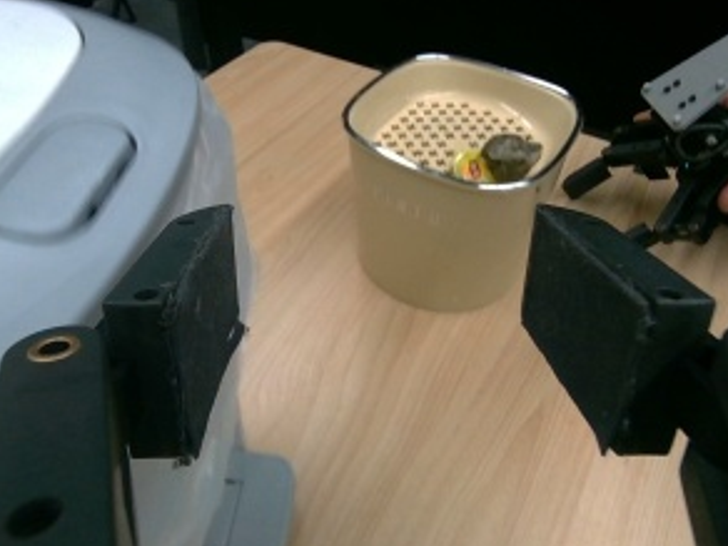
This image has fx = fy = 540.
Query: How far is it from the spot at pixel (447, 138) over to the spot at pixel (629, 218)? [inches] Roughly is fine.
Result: 8 in
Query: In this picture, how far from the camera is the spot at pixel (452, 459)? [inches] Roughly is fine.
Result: 13 in
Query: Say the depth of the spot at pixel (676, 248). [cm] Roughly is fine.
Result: 47 cm
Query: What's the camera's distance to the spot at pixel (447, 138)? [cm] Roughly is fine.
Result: 38 cm
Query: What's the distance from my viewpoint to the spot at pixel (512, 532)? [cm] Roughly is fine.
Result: 31 cm
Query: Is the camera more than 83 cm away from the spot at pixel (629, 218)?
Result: no
